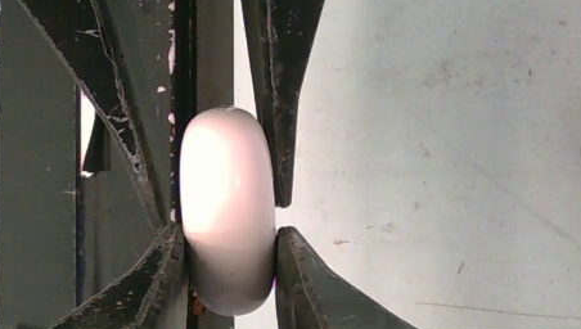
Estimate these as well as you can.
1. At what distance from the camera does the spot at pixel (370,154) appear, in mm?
284 mm.
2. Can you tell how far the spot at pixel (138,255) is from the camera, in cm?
30.5 cm.
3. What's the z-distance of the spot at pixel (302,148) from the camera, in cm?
29.0 cm.
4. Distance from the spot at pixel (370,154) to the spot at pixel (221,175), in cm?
16.7 cm.
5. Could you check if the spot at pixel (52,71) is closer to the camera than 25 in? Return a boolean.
True
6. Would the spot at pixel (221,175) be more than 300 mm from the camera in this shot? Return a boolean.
False
